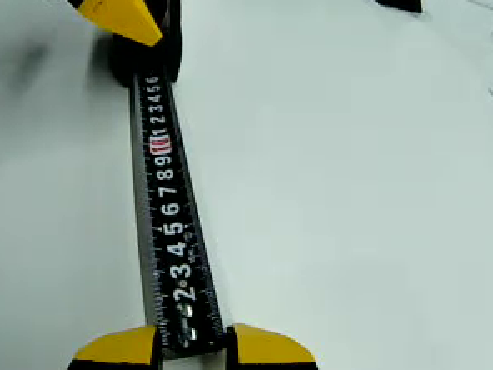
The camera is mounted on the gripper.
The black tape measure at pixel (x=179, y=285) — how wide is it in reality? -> 2.6 centimeters
